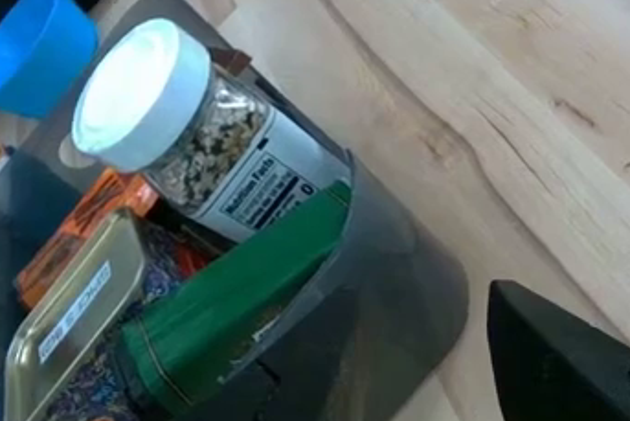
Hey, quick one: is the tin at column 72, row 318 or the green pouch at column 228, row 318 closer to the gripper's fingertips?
green pouch
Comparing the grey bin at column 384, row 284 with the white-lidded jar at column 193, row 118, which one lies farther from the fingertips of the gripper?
white-lidded jar
